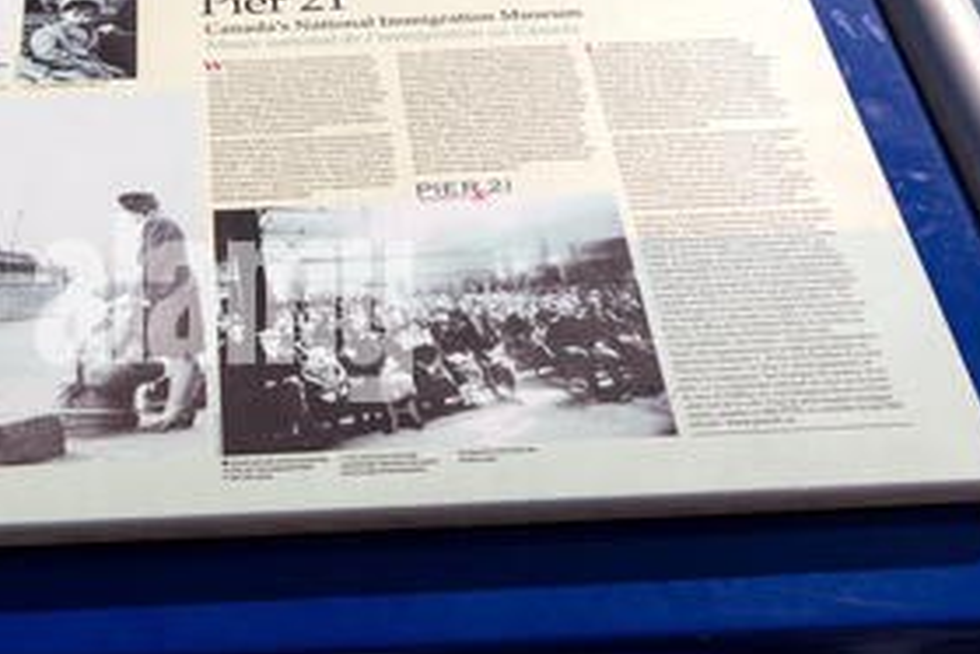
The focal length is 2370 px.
If I'm looking through this camera, how far away is the photograph of person at (78, 36)?
1.61m
Next: overall length of the pier 21 logo at (463, 190).
0.06m
what is distance of the pier 21 logo at (463, 190) to the camera
1.50m
